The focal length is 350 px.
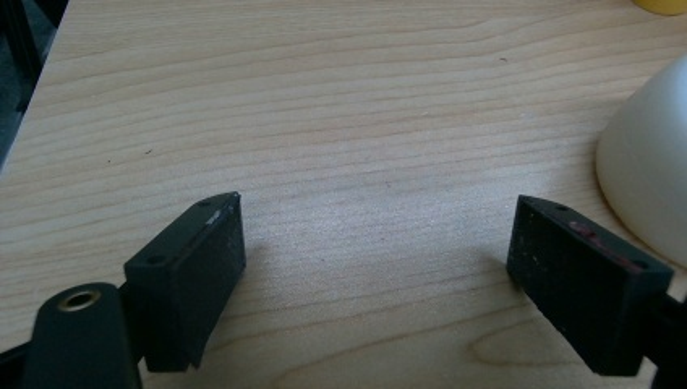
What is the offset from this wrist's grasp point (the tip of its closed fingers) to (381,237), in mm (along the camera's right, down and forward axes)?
(2, 5, -7)

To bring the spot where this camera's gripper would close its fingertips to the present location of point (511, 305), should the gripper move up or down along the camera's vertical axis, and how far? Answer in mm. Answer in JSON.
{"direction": "down", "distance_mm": 23}

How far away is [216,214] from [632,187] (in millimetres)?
113

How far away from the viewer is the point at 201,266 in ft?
0.224

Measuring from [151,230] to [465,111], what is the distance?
0.115 metres

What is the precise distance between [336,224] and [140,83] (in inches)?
3.82

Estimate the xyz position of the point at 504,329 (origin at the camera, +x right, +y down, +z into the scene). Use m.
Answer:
(0.043, 0.036, 0.094)

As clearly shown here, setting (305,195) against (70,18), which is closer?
(305,195)

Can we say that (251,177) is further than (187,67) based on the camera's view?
No

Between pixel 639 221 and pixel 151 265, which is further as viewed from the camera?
pixel 639 221

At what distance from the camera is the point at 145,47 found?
0.146 metres

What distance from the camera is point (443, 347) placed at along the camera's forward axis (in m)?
0.092

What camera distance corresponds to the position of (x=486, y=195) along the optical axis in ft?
0.374

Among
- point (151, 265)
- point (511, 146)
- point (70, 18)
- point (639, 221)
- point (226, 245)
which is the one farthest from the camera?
point (70, 18)

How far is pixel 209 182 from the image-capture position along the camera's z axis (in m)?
0.115

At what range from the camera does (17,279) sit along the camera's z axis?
99 millimetres

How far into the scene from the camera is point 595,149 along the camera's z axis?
123mm

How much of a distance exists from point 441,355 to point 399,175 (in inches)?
2.18

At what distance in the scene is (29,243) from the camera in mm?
104

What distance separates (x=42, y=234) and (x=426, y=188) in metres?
0.120

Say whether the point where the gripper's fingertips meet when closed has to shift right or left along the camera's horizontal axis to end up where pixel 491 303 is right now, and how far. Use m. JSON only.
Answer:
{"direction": "right", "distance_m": 0.032}

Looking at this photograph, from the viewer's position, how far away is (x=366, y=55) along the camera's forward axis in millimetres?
145

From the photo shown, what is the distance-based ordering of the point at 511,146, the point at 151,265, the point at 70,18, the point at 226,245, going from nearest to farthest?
the point at 151,265, the point at 226,245, the point at 511,146, the point at 70,18

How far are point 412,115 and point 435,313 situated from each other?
7.0 cm

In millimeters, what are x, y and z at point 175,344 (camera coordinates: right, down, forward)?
(-30, 27, 63)

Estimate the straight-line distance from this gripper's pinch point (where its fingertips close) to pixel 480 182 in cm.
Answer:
3.8

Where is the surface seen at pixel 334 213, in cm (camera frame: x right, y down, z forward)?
(-0.3, 0.6, 11.1)
